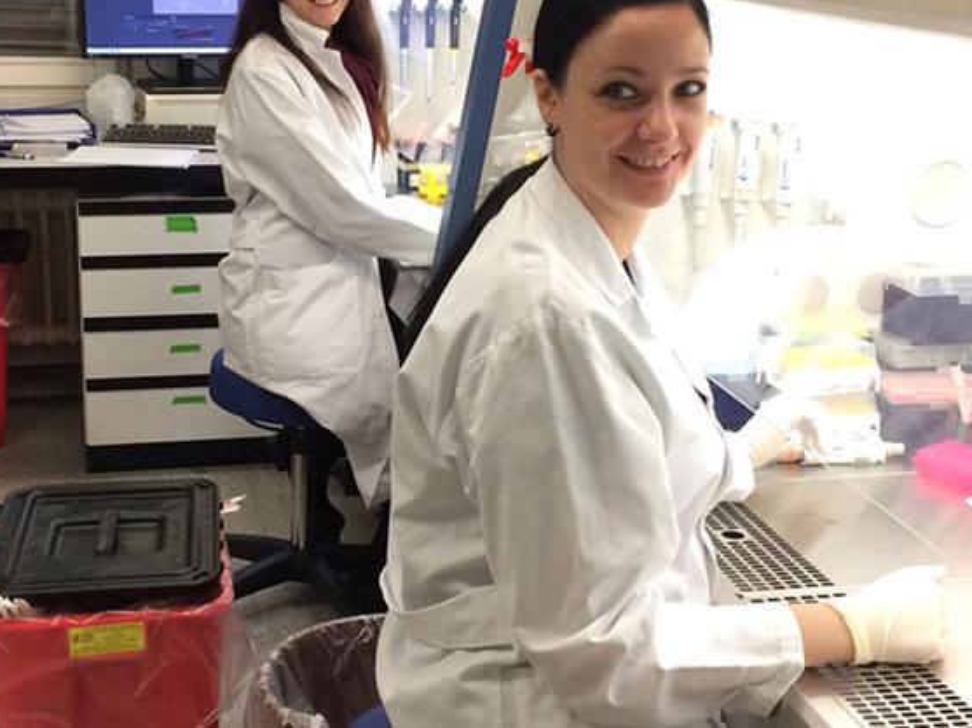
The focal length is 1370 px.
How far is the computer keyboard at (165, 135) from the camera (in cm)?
364.8
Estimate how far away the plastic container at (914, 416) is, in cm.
168.4
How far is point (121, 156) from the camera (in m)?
3.475
